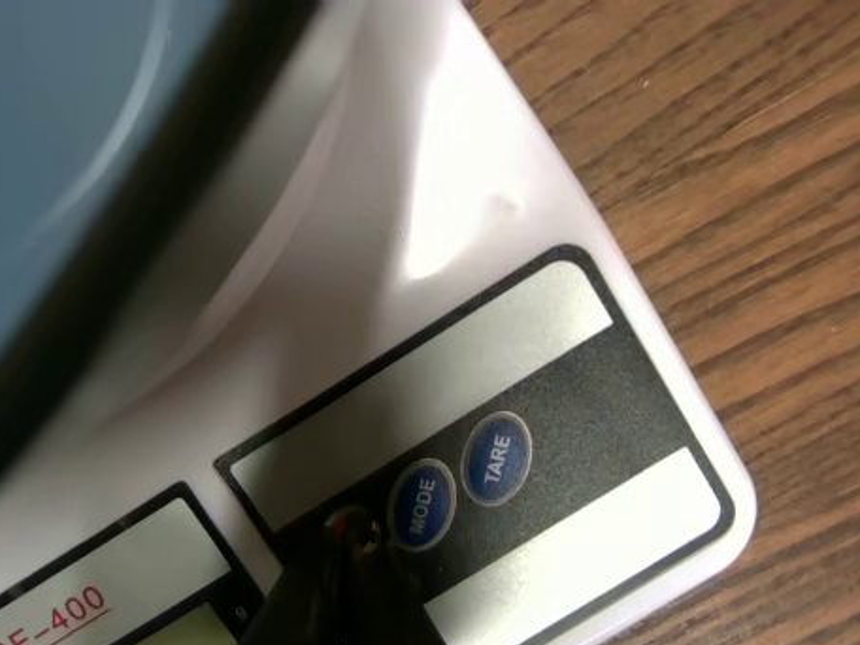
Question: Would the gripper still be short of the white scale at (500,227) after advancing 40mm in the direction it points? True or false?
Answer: False.

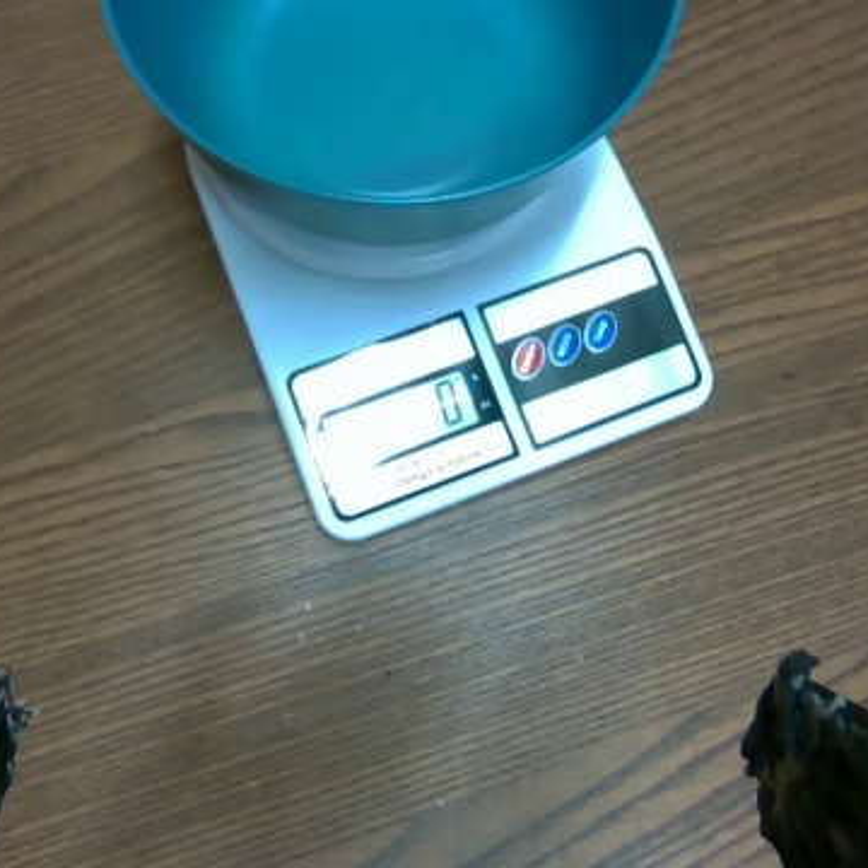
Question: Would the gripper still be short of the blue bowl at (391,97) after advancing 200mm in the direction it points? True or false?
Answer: True.

